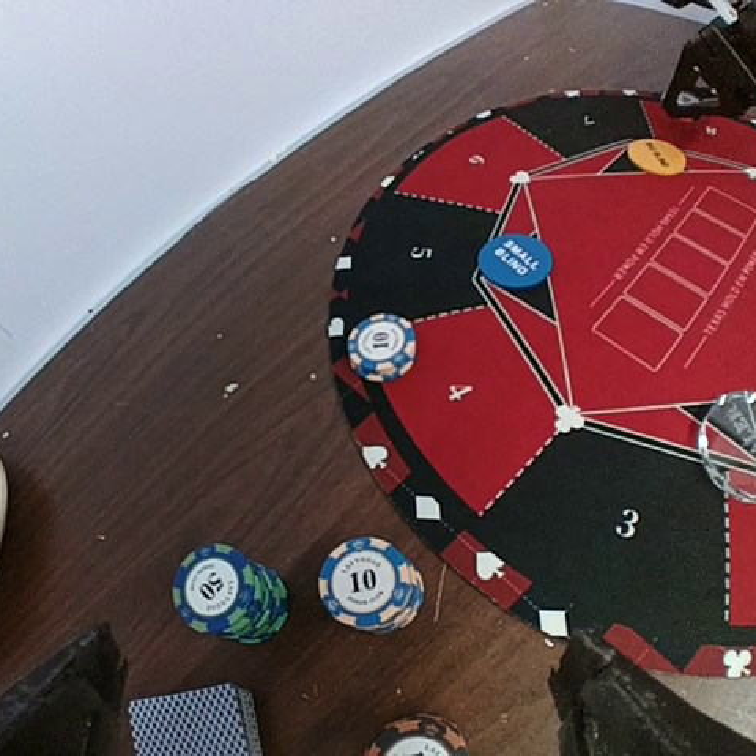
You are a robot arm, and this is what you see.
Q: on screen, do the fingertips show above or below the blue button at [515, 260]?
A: In the image, the fingertips are below the blue button at [515, 260].
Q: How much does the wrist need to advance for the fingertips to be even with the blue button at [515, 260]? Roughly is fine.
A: About 26 centimeters along the axis.
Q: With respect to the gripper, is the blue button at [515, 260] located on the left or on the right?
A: The answer is right.
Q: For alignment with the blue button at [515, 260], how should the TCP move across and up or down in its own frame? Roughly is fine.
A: The gripper should go 11 centimeters to the right and 3 centimeters up.
